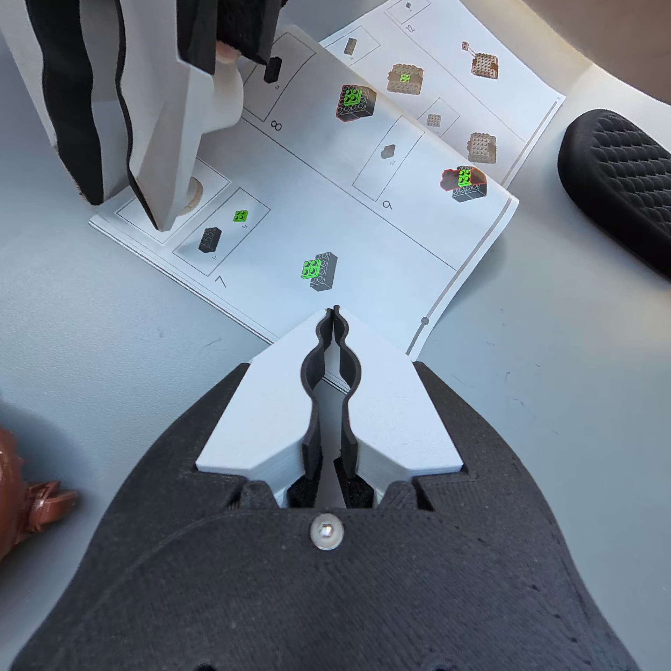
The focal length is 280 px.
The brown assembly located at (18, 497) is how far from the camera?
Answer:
3.5 inches.
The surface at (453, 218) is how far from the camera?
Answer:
6.6 inches.
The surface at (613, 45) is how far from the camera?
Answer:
5.9 inches.
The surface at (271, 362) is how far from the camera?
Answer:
3.8 inches.
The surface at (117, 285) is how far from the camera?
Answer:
5.1 inches.
